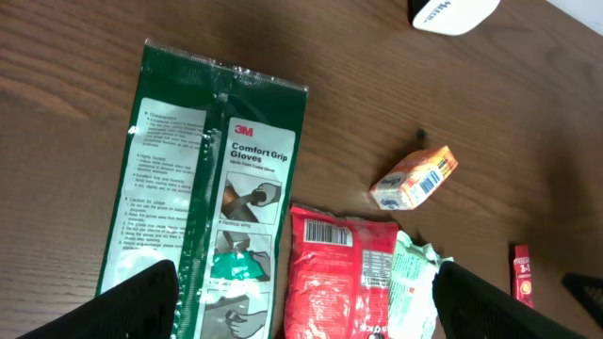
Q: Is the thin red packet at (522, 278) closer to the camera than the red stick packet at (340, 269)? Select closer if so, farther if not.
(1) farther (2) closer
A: (1) farther
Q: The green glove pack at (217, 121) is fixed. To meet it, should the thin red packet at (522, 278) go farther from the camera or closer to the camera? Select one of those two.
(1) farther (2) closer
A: (2) closer
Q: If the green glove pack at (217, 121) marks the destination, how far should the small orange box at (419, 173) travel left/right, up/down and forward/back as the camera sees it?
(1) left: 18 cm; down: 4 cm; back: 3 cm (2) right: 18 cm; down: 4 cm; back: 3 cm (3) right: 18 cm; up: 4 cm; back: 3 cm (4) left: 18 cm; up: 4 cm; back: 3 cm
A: (4) left: 18 cm; up: 4 cm; back: 3 cm
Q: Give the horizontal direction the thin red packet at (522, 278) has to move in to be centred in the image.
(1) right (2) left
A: (2) left
